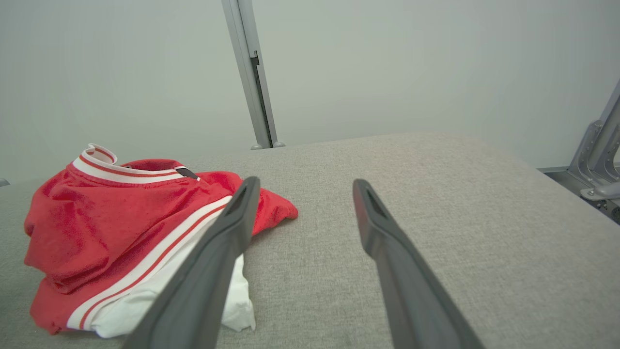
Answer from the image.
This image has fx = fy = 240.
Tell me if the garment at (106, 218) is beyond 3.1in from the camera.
yes

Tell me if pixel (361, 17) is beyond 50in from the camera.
no

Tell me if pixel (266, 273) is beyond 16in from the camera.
no

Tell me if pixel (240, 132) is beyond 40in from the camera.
no

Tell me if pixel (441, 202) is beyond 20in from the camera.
no

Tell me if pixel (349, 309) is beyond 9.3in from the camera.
no

